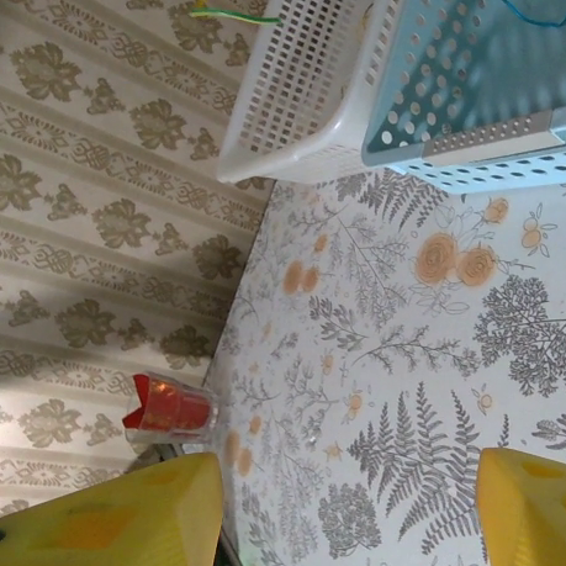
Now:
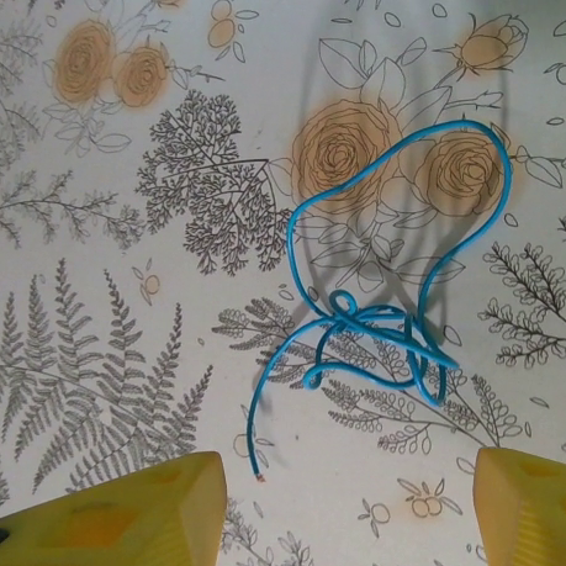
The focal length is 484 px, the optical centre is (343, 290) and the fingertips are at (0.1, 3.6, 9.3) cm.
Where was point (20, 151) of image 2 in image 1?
[393, 312]
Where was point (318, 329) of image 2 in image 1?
out of view
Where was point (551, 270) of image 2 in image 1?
out of view
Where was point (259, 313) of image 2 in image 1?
out of view
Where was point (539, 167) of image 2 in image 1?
out of view
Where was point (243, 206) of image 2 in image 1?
[552, 350]
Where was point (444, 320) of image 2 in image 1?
out of view
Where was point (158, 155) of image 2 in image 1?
[489, 316]
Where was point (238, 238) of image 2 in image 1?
[550, 372]
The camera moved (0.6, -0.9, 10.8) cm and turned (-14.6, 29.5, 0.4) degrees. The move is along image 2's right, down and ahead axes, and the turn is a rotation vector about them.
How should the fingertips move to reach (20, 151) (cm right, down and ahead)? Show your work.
Same point in image 1: (393, 312)
Lens distortion: small
Without the rotation = (393, 312) rotated by (14.6, -29.5, -0.4) degrees = (128, 181)
Shift in x = 128 - 20 = 108 px
Pixels from centre = 128 - 343 = -215 px
Depth = (focal length * move right - pixels from centre * move ahead) / shift = (484 * 0.6 - (-215) * 10.8) / 108 = (290.4 - (-2322)) / 108 = 2612.4 / 108 = 24.2 cm
Right of the camera ~ -16.4 cm
Down from the camera ~ -7.1 cm
From the fingertips = (right, down, depth) - fingertips = (-16.4, -7.1, 24.2) - (0.1, 3.6, 9.3) = (-16.5, -10.7, 14.9) cm
Between the fingers? no
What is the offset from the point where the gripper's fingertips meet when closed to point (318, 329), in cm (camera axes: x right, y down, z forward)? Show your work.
Same point in image 1: out of view, so can't triangulate
Depth by eye ~ 15.8 cm
Right of the camera = (x - centre x) * depth / focal length = (318 - 343) * 15.8 / 484 = -0.8 cm
Down from the camera = (y - centre y) * depth / focal length = (329 - 290) * 15.8 / 484 = 1.3 cm
From the fingertips = (right, down, depth) - fingertips = (-0.8, 1.3, 15.8) - (0.1, 3.6, 9.3) = (-0.9, -2.3, 6.5) cm
Between the fingers? no
